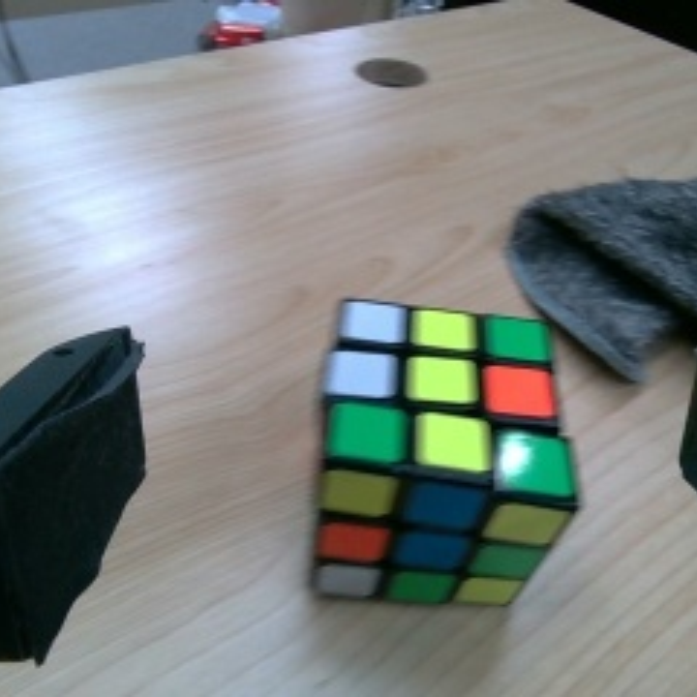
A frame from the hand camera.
camera-to-cube at (442, 471) distance	12.9 cm
the cube at (442, 471) measured width	5.3 cm
